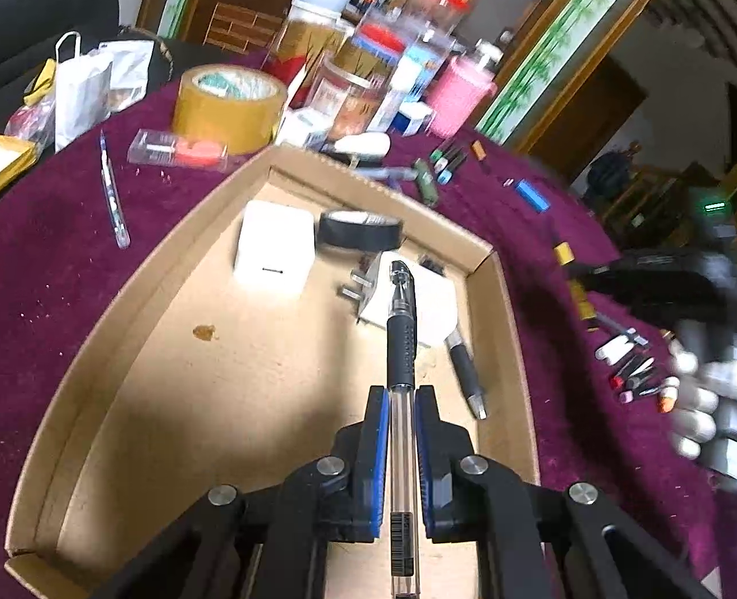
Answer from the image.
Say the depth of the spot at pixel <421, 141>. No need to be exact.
~49 cm
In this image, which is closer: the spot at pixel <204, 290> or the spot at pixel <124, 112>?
the spot at pixel <204, 290>
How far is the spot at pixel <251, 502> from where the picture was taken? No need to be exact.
~7 cm
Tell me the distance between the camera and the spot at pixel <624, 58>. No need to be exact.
~293 cm
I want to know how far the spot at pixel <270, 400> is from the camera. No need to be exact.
~16 cm
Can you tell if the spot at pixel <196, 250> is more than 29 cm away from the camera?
no
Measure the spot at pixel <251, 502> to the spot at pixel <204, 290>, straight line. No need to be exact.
~14 cm
